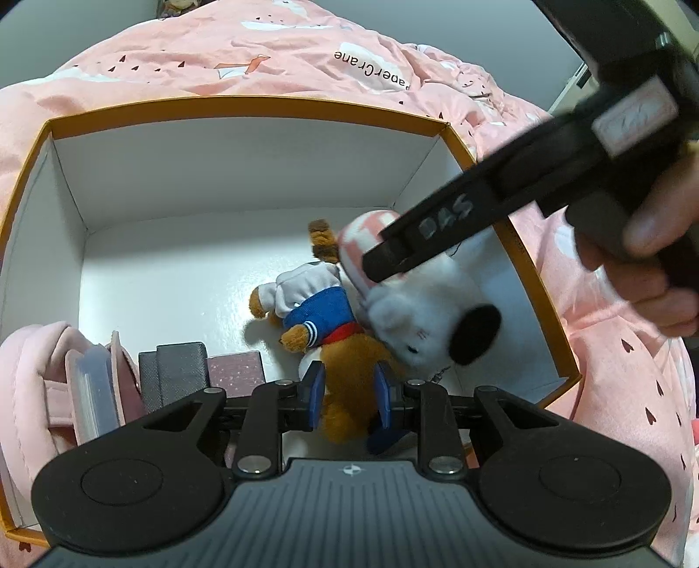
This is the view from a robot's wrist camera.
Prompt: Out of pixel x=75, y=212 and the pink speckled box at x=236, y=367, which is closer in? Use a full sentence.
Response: Checking pixel x=75, y=212 against the pink speckled box at x=236, y=367, the one with less depth is the pink speckled box at x=236, y=367.

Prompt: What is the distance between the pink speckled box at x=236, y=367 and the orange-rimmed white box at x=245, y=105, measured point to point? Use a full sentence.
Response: Between the pink speckled box at x=236, y=367 and the orange-rimmed white box at x=245, y=105, the distance is 6.2 inches.

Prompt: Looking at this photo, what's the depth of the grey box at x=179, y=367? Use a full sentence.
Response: The grey box at x=179, y=367 has a depth from the camera of 4.9 inches.

